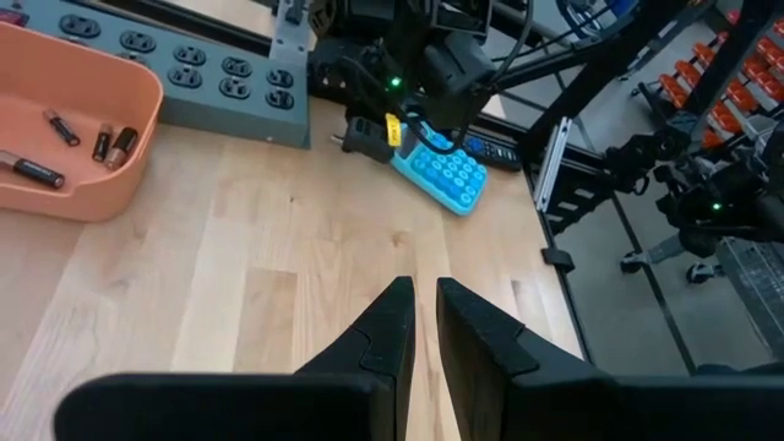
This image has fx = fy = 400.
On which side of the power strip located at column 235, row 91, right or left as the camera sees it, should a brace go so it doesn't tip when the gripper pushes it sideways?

Left

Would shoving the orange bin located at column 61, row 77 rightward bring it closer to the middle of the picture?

Yes

